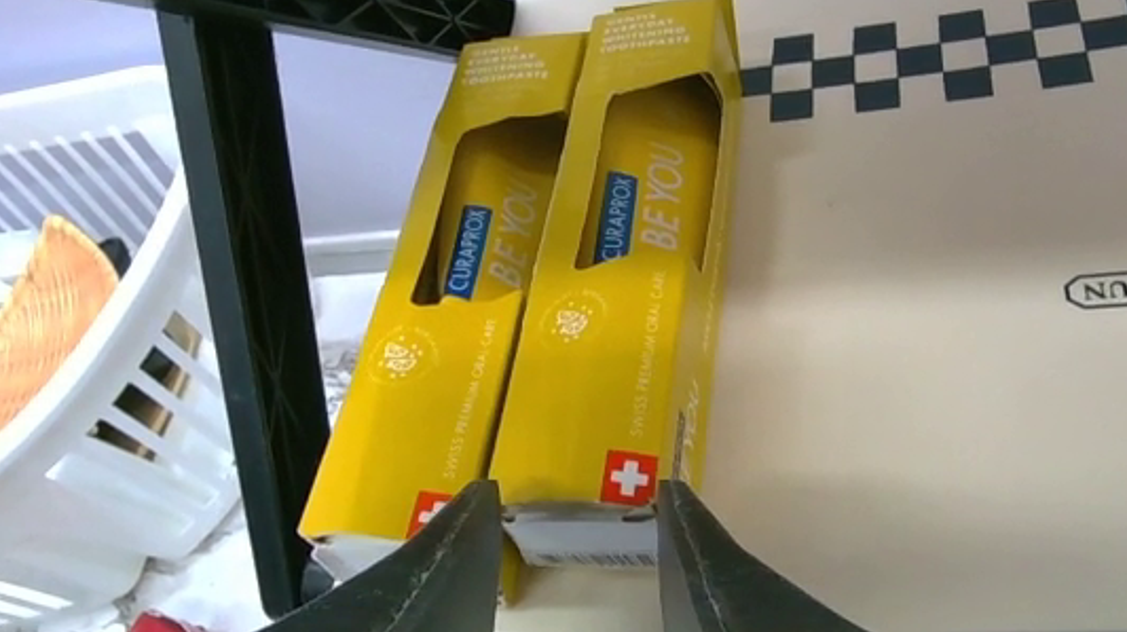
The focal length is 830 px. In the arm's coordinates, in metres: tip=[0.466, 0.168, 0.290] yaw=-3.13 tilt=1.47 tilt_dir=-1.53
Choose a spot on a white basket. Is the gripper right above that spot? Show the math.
White basket: pixel (47, 523)
Going straight down, the gripper lands at: (586, 514)
Gap right in the picture ≈ -0.333 m
Gap up in the picture ≈ 0.112 m
Picture right, in the arm's axes = (cos(yaw), sin(yaw)) = (cos(-3.13), sin(-3.13)) = (-1.000, -0.012)
Picture up, in the arm's axes = (-sin(yaw), cos(yaw)) = (0.012, -1.000)
Move = gap right × picture right + gap up × picture up = -0.333 × (-1.000, -0.012) + 0.112 × (0.012, -1.000) = (0.334, -0.108) m
New position = tip + move = (0.466, 0.168) + (0.334, -0.108) = (0.800, 0.060) m
Distance to move = √(0.334² + (-0.108)²) = 0.351 m
Lined up (within 0.02 m)? 0.351 ≥ 0.02, so no
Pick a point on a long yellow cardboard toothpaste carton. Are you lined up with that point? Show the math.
Long yellow cardboard toothpaste carton: pixel (612, 377)
Going straight down, the gripper lands at: (586, 514)
Gap right in the picture ≈ 0.006 m
Gap up in the picture ≈ 0.028 m
Picture right, in the arm's axes = (cos(yaw), sin(yaw)) = (cos(-3.13), sin(-3.13)) = (-1.000, -0.012)
Picture up, in the arm's axes = (-sin(yaw), cos(yaw)) = (0.012, -1.000)
Move = gap right × picture right + gap up × picture up = 0.006 × (-1.000, -0.012) + 0.028 × (0.012, -1.000) = (-0.006, -0.028) m
New position = tip + move = (0.466, 0.168) + (-0.006, -0.028) = (0.460, 0.140) m
Distance to move = √((-0.006)² + (-0.028)²) = 0.029 m
Lined up (within 0.02 m)? 0.029 ≥ 0.02, so no
